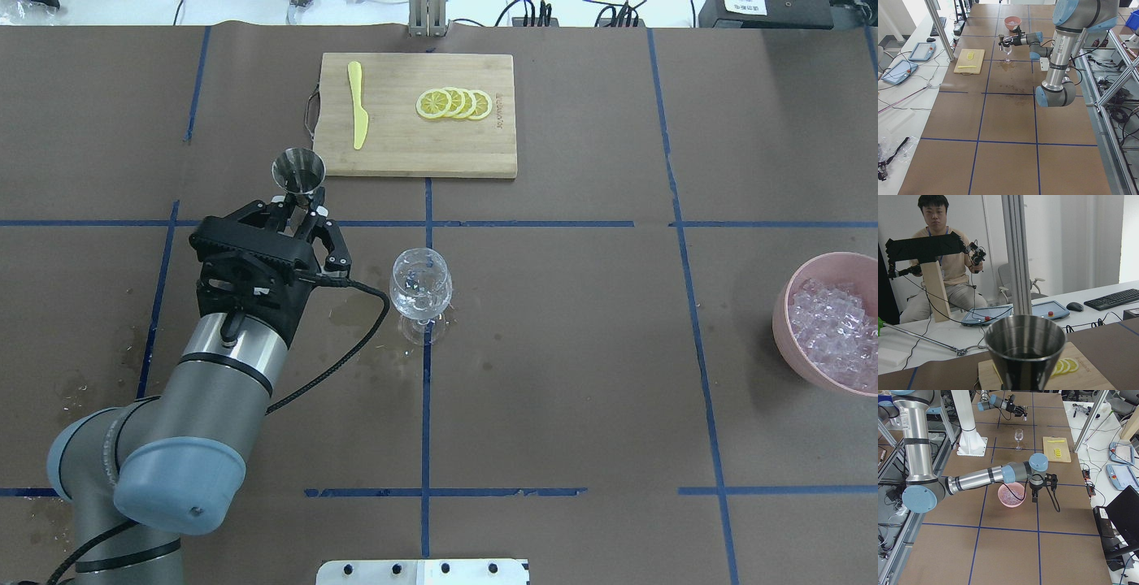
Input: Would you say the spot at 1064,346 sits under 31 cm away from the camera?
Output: yep
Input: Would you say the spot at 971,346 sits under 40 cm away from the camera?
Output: nope
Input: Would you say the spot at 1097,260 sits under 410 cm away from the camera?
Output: yep
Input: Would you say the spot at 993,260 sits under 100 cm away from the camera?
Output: nope
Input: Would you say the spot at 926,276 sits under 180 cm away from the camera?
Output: yep
